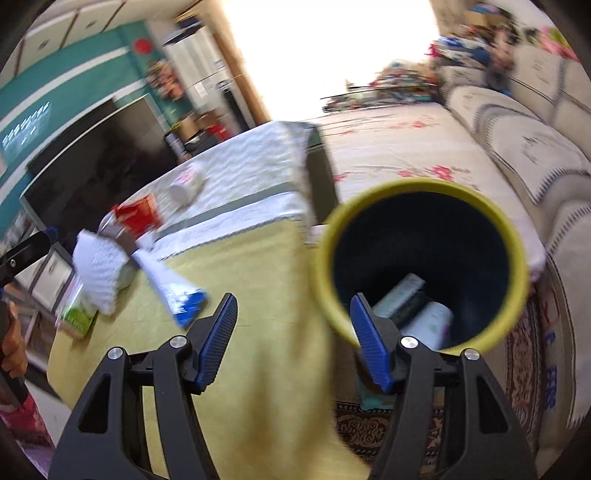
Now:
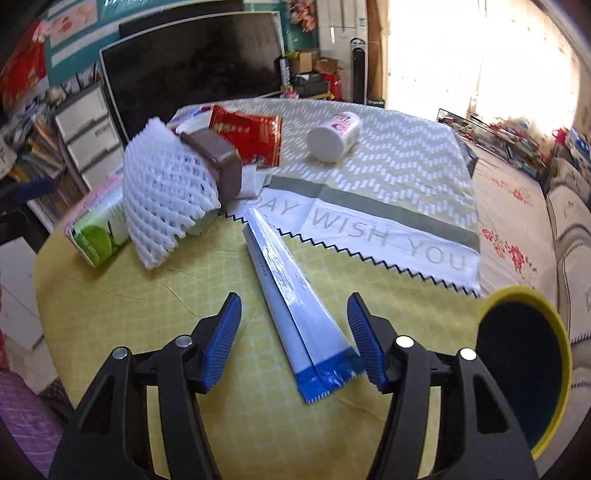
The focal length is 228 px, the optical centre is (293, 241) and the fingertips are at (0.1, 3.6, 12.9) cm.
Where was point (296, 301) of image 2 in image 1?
[166, 287]
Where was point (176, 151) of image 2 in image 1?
[97, 242]
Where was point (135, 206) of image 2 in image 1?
[90, 283]
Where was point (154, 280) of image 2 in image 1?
[115, 321]
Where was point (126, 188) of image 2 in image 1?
[83, 278]
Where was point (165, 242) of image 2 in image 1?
[110, 294]
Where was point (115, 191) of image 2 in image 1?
[78, 284]
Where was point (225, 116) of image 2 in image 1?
[120, 210]
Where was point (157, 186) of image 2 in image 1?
[95, 266]
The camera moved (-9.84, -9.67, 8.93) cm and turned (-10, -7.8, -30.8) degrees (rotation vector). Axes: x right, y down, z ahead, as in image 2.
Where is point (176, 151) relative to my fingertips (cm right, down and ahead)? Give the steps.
Same point in image 1: (97, 242)
Lens distortion: too large to triangulate
Depth by eye ≈ 16.6 cm
Right of the camera ≈ -10.0 cm
Down from the camera ≈ -7.8 cm
From the fingertips = (right, down, depth) - fingertips = (-10.0, -7.8, 16.6) - (0.1, 3.6, 12.9) = (-10.1, -11.4, 3.7) cm
Between the fingers? no
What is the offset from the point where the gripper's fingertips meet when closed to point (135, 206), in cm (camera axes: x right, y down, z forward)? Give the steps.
Same point in image 1: (90, 283)
Lens distortion: too large to triangulate
Depth by eye ≈ 16.0 cm
Right of the camera ≈ -13.6 cm
Down from the camera ≈ -3.1 cm
From the fingertips = (right, down, depth) - fingertips = (-13.6, -3.1, 16.0) - (0.1, 3.6, 12.9) = (-13.7, -6.7, 3.1) cm
Between the fingers? no
